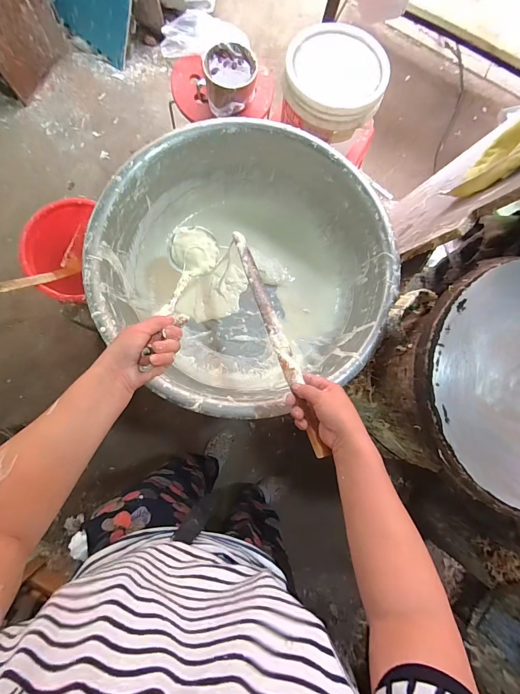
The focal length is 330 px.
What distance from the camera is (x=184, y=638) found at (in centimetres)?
24.2

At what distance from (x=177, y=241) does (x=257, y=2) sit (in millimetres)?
1789

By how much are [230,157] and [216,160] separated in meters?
0.03

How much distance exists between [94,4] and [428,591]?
2129mm

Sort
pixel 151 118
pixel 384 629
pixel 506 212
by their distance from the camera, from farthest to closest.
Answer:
pixel 151 118 > pixel 506 212 > pixel 384 629

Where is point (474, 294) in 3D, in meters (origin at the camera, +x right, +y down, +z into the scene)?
(0.318, -0.078, 0.494)

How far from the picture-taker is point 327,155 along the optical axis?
678 millimetres

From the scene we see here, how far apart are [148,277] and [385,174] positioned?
1.34 metres

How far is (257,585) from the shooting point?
32.3cm

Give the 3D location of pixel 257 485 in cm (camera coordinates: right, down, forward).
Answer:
(-0.8, 49.4, 118.4)

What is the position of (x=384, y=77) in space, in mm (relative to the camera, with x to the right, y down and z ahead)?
(281, -609, 753)

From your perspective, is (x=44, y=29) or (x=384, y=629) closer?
(x=384, y=629)

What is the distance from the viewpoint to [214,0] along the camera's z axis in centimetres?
154.4

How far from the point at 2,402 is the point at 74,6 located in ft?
5.44

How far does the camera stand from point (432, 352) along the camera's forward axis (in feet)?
1.59

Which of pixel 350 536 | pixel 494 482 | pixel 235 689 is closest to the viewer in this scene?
pixel 235 689

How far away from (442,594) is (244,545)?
268 mm

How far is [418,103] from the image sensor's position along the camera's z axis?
62.45 inches

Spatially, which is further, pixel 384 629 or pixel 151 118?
pixel 151 118

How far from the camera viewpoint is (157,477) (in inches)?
27.43

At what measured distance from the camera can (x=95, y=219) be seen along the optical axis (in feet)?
2.02

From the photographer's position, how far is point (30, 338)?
1.31 m
